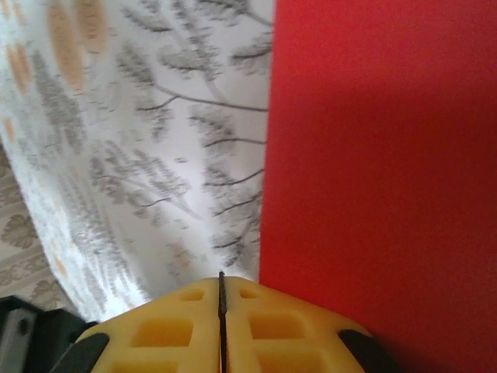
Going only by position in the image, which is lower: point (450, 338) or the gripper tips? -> point (450, 338)
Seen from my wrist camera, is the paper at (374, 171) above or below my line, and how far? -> up by 1.9in
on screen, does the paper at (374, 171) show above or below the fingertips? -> above
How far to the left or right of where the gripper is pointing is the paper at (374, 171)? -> right by 0.9in
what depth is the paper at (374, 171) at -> about 2.2in
